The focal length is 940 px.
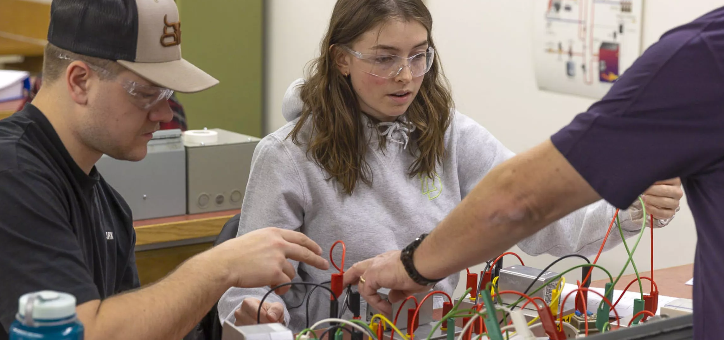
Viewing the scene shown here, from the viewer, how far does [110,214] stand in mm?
1817

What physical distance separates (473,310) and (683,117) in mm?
615

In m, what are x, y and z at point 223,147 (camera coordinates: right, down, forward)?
(-0.42, -0.07, 2.91)

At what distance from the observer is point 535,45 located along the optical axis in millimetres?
3240

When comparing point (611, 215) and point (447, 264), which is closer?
point (447, 264)

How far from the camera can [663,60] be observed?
1.01m

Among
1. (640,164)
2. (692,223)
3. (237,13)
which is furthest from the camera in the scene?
(237,13)

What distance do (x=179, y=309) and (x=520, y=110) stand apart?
6.99ft

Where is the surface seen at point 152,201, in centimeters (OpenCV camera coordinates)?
(-63, 9, 288)

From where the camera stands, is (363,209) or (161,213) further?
(161,213)

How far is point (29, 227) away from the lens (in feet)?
4.69

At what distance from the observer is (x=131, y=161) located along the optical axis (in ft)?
5.64

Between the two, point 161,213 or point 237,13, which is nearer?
point 161,213

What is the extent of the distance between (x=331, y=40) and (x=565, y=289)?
765 mm

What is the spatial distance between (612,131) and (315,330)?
58 centimetres

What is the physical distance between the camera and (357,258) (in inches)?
81.1

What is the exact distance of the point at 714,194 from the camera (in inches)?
41.2

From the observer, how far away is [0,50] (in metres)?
5.60

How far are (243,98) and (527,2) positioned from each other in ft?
5.66

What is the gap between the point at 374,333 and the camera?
4.75 feet

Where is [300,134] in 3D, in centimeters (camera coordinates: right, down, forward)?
(-14, -8, 210)

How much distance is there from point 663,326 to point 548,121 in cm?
218

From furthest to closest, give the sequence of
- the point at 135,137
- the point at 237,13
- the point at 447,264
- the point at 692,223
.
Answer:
the point at 237,13 → the point at 692,223 → the point at 135,137 → the point at 447,264
